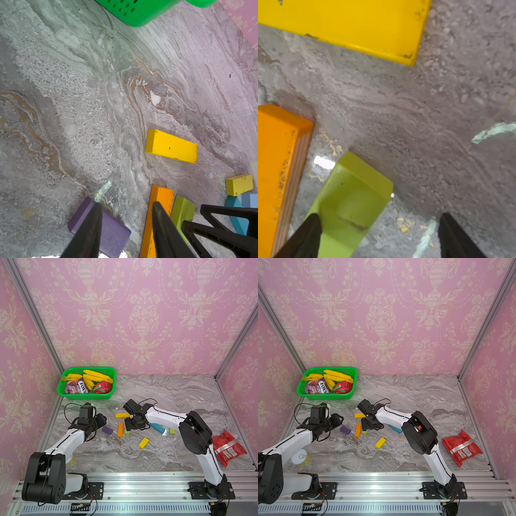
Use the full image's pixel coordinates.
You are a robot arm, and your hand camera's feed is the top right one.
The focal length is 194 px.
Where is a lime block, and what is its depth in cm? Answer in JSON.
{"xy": [355, 200], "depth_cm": 9.3}
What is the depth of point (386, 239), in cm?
11.1
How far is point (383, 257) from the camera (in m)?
0.113
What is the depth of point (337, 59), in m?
0.097
